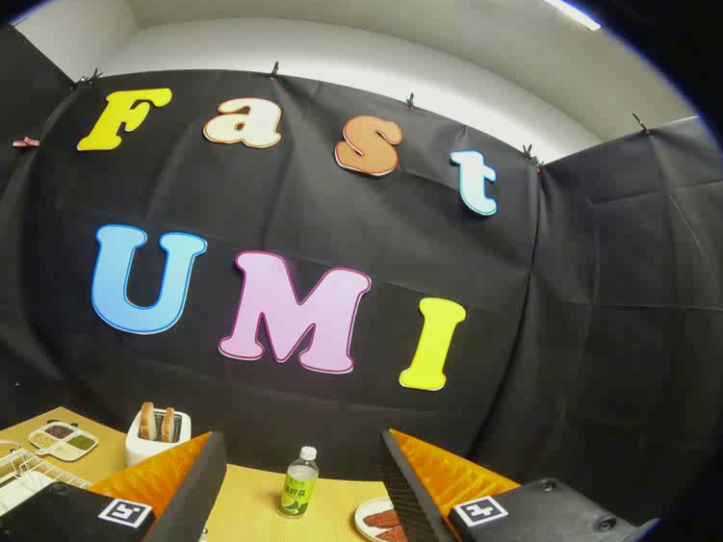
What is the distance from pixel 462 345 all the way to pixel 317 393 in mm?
464

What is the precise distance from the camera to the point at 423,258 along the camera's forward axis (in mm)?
904

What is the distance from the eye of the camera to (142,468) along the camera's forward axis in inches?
2.85

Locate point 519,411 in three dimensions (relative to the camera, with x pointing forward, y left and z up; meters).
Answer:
(0.862, -0.554, -0.505)

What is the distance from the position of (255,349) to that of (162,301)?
28.5 centimetres

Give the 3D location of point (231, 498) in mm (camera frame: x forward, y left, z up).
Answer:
(450, 252, -542)

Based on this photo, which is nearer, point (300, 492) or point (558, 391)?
point (300, 492)

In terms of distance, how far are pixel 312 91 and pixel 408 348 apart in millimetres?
987

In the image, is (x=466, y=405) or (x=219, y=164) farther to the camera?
(x=466, y=405)

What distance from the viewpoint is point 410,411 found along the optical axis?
0.835 m

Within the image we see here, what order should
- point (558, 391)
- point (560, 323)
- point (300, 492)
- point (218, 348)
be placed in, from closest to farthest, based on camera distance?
point (300, 492) < point (218, 348) < point (558, 391) < point (560, 323)

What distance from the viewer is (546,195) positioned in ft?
3.521

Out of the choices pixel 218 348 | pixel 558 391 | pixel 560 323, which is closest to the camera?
pixel 218 348

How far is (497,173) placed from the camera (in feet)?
3.429

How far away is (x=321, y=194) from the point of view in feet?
2.775

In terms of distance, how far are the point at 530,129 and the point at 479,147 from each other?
461mm

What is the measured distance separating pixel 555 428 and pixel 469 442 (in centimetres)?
31.3

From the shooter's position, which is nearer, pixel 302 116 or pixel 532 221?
pixel 302 116

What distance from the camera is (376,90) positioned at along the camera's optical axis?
0.985m

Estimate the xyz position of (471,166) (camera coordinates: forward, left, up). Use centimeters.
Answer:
(100.2, -39.1, 42.3)

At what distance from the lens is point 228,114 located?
0.812m

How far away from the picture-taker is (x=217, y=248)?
74.5cm

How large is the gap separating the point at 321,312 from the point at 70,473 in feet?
2.527
